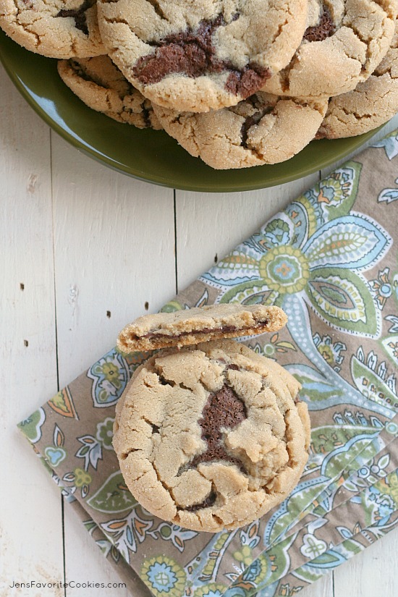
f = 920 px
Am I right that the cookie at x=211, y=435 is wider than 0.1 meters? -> nope
